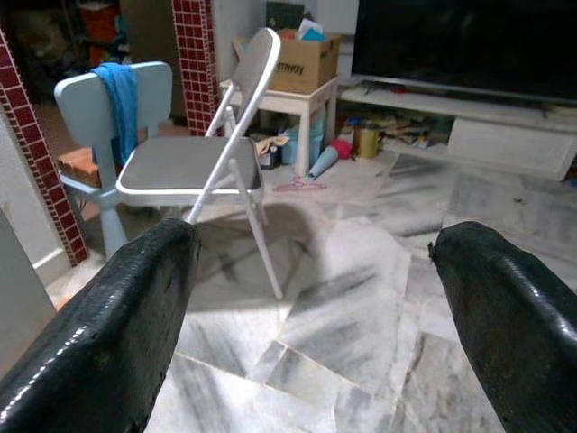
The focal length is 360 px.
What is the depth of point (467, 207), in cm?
163.5
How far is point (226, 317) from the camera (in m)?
1.101
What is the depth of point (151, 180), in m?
0.957
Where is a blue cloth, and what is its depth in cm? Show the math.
Pixel: (119, 77)
Edge pixels: (110, 62), (133, 149)
Apparent size = √((133 − 110)² + (149 − 62)²) = 90 px
Real size ≈ 24.9 cm
Distance = focal length × real size / apparent size = 360 × 24.9 / 90 = 99.6 cm
